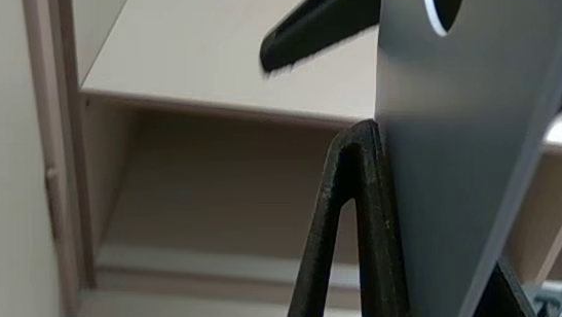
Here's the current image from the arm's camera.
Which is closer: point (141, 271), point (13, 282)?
Point (13, 282)
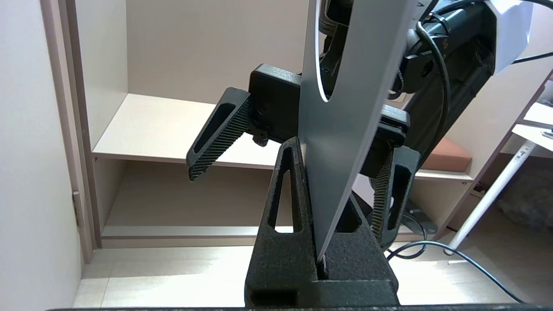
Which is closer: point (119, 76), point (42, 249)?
Point (42, 249)
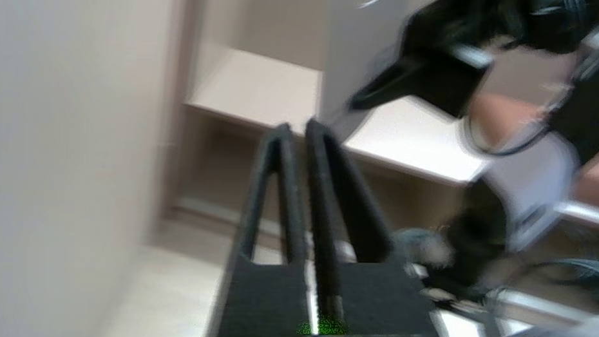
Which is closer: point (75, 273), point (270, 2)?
Point (75, 273)
